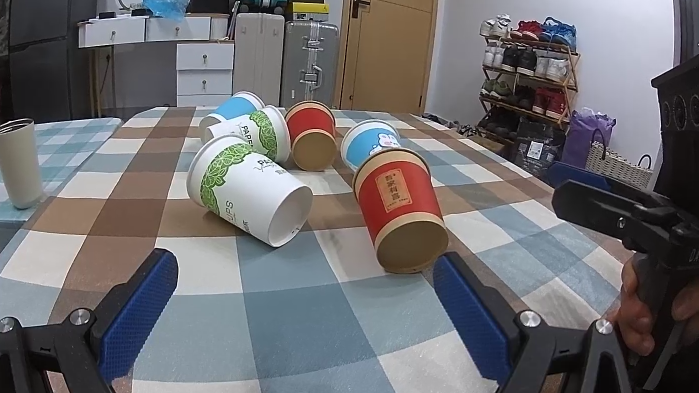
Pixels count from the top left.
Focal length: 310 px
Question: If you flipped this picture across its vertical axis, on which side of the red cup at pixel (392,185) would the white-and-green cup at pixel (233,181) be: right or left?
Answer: Right.

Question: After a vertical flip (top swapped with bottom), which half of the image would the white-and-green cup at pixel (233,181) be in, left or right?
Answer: Left.

